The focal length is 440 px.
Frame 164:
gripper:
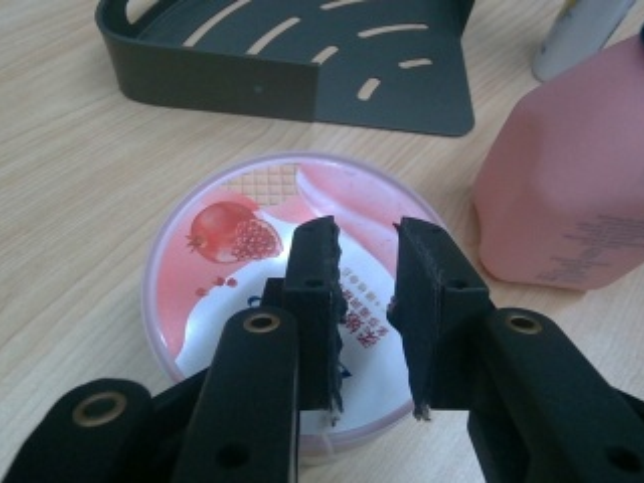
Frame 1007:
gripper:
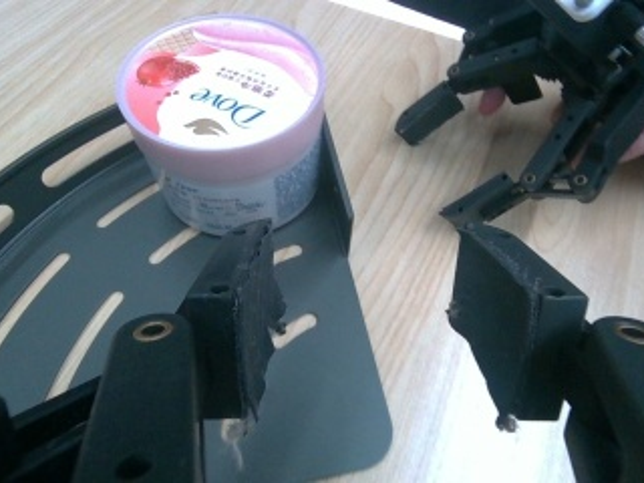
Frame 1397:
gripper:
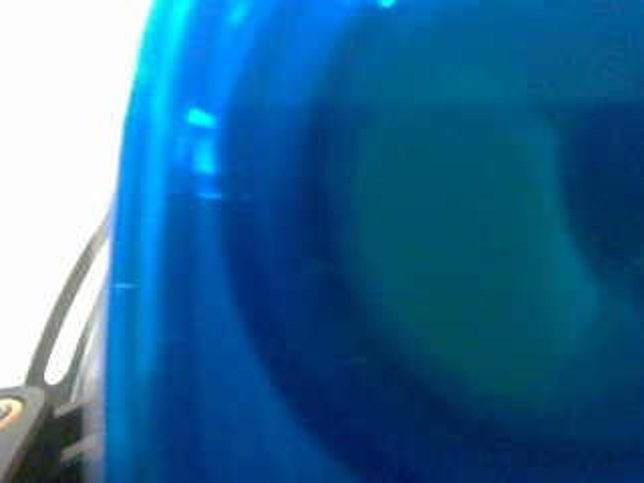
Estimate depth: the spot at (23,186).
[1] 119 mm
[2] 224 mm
2
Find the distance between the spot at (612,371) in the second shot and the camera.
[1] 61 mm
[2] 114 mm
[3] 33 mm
1
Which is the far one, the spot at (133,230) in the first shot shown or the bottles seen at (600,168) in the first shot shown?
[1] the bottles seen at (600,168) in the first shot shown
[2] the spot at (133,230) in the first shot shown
2
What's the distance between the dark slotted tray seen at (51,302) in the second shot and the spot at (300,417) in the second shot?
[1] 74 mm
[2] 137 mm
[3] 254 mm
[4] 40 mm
2
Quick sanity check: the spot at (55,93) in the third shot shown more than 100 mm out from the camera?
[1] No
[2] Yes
2
